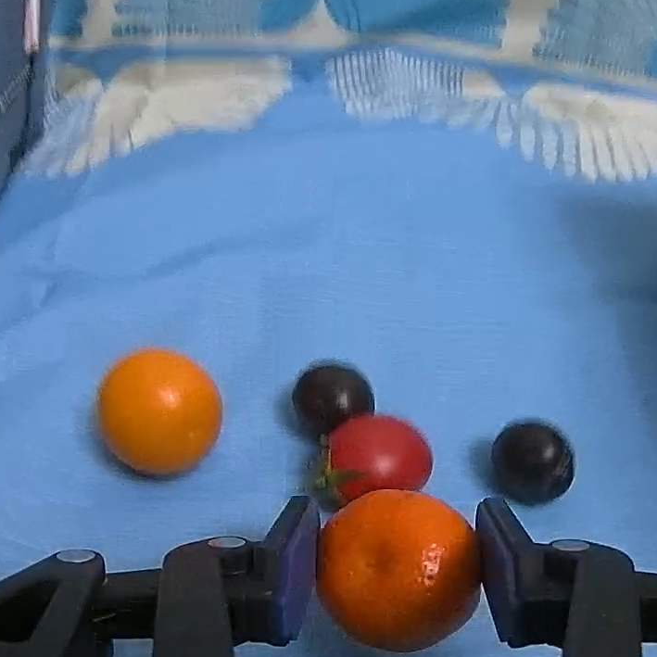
Carrying the orange at pixel (158, 412) to the dark grape means a horizontal move to the right in the frame.
compared to the dark grape, the mandarin is more to the left in this shot.
Along the image's vertical axis, the orange at pixel (158, 412) is displaced from the mandarin in this direction: up.
Judged by distance to the camera, the dark grape versus the mandarin is farther.
toward the orange at pixel (158, 412), the camera-relative depth direction for the mandarin: farther
